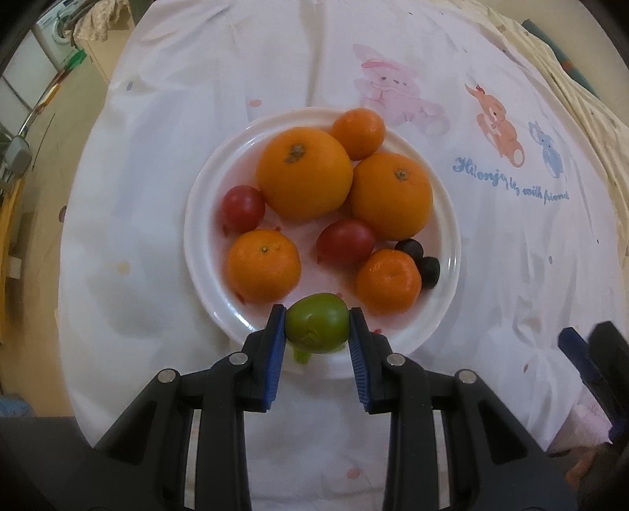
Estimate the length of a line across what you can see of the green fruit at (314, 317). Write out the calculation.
Actual span ≈ 3.0 cm
Edges: (306, 296), (328, 353)
Apparent span = √((328 − 306)² + (353 − 296)²) = 61 px
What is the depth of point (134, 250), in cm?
13.2
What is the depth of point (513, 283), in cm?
18.8
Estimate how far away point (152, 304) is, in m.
0.132
